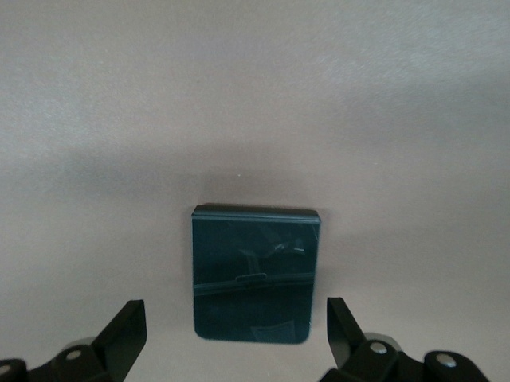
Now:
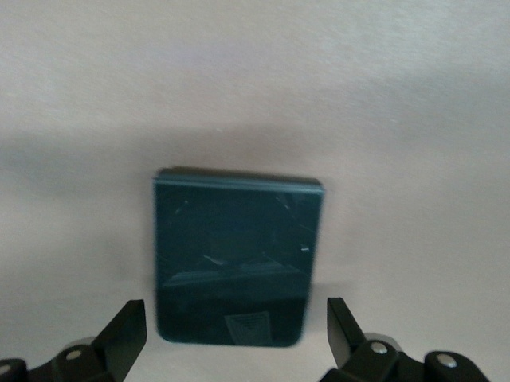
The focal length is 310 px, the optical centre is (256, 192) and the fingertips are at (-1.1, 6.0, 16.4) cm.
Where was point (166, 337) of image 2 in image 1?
[200, 335]
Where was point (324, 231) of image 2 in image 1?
[323, 240]
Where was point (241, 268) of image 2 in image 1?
[259, 280]
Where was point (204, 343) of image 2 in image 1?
[231, 340]
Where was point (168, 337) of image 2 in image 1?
[202, 335]
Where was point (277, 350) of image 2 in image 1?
[291, 346]
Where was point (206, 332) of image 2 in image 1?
[233, 331]
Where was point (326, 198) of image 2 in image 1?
[323, 225]
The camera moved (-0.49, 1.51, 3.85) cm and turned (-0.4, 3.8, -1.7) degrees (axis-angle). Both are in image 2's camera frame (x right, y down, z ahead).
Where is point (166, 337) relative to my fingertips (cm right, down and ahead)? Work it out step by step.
Same point in image 1: (200, 335)
Lens distortion: small
Without the rotation = (200, 335) rotated by (0.4, -3.8, 1.7) degrees = (174, 332)
Shift in x = 174 − 166 = 8 px, too small to triangulate
Estimated depth ≈ 14.6 cm
Right of the camera ≈ -4.3 cm
Down from the camera ≈ 7.0 cm
Offset = (right, down, depth) − fingertips = (-4.3, 7.0, 14.6) − (-1.1, 6.0, 16.4) = (-3.2, 1.0, -1.8) cm
Is that point where the fingertips would close? maybe
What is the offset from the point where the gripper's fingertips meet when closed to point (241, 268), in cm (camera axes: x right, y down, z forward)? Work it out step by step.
Same point in image 1: (259, 280)
Lens distortion: small, but there's too little parallax to triangulate reliably
Estimated depth ≈ 13.6 cm
Right of the camera = (x − centre x) × depth / focal length = (241 − 256) × 13.6 / 310 = -0.7 cm
Down from the camera = (y − centre y) × depth / focal length = (268 − 192) × 13.6 / 310 = 3.3 cm
Offset = (right, down, depth) − fingertips = (-0.7, 3.3, 13.6) − (-1.1, 6.0, 16.4) = (0.4, -2.7, -2.8) cm
Is that point where the fingertips would close? no
